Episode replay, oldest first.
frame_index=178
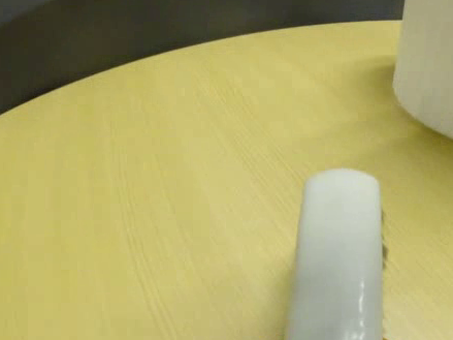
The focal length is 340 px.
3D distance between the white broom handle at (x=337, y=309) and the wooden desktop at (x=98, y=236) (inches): 9.2
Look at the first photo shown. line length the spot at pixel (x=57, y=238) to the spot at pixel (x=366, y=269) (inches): 11.1
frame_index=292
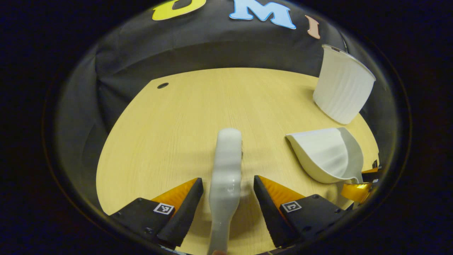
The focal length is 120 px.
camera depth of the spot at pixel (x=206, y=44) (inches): 13.6
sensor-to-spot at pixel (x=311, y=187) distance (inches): 5.0
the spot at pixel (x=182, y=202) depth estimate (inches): 2.8
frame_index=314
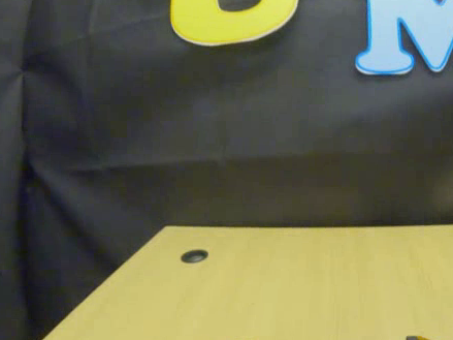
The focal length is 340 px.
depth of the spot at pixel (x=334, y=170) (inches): 19.3
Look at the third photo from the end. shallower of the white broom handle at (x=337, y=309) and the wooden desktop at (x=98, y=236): white broom handle
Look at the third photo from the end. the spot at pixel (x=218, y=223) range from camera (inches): 10.5
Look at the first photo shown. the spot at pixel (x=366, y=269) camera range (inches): 4.6
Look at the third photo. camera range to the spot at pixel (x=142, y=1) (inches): 20.4
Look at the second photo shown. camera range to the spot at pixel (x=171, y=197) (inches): 3.0
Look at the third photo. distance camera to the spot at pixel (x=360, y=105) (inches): 17.8
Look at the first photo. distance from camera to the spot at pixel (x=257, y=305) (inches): 8.1
